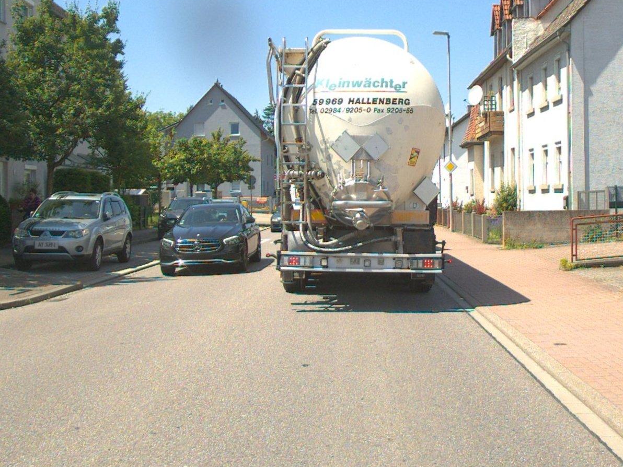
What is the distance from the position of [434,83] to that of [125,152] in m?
15.7

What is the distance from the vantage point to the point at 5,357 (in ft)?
28.5

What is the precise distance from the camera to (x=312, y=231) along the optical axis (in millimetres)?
11785

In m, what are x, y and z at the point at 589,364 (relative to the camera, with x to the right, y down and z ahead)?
(2.54, 1.15, 7.63)

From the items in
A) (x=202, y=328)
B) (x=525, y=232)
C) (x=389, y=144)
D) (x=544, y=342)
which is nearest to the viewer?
(x=544, y=342)

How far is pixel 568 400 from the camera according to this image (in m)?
6.33

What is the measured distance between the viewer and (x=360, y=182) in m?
11.3

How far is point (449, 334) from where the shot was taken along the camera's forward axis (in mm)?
9753

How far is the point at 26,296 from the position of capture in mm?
14169

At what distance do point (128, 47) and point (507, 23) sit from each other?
934 inches

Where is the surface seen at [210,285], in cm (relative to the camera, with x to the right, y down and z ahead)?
(-184, 92, 1571)

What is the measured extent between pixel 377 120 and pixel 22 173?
2054 cm

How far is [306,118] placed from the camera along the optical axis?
38.1 ft

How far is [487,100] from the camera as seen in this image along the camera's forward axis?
41.3m

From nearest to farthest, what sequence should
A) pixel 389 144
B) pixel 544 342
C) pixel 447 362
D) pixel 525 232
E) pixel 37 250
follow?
1. pixel 447 362
2. pixel 544 342
3. pixel 389 144
4. pixel 37 250
5. pixel 525 232

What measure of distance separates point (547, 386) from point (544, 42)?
948 inches

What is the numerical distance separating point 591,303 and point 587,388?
545 centimetres

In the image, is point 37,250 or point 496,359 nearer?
point 496,359

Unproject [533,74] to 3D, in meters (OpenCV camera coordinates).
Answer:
(8.84, -6.02, 32.88)

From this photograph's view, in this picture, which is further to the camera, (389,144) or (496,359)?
(389,144)

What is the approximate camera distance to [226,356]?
330 inches

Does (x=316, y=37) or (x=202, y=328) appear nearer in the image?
(x=202, y=328)

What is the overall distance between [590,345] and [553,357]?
2.61ft
